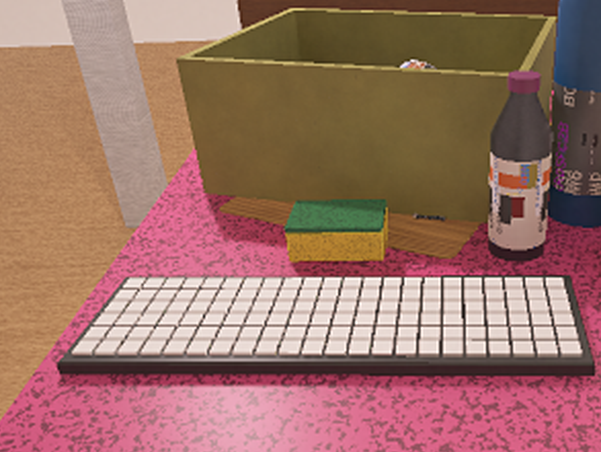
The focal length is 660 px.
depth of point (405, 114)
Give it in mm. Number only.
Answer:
706
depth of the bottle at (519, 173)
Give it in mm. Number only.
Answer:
602
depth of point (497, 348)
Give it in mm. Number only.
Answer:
510
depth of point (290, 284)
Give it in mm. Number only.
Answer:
635
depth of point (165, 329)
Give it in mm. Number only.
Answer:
597
